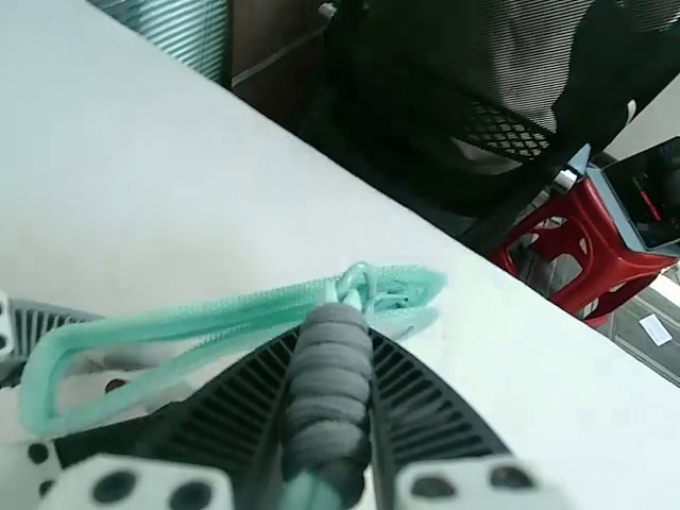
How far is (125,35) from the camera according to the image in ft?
1.62

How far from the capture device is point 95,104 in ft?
1.42

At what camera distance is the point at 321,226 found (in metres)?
0.44

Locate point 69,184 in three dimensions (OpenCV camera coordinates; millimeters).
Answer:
(-220, -56, 378)

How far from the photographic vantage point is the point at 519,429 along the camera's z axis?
40.0 centimetres

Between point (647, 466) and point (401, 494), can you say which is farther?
point (647, 466)

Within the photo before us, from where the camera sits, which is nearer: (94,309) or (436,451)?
(436,451)

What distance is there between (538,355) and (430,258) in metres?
0.13

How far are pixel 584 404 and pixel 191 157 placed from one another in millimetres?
423

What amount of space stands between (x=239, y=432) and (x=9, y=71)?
18.69 inches

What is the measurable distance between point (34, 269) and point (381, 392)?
323 mm

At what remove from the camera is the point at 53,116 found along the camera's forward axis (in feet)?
1.34

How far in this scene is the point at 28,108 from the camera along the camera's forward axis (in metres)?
0.40

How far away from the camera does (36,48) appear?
44.6 centimetres

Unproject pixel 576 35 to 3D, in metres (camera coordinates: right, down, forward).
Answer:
(0.291, -0.283, 0.618)

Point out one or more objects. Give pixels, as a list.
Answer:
- black mesh chair (468, 85)
- red stool (590, 249)

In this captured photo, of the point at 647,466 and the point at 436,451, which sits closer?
the point at 436,451

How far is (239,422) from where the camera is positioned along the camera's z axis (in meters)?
0.09
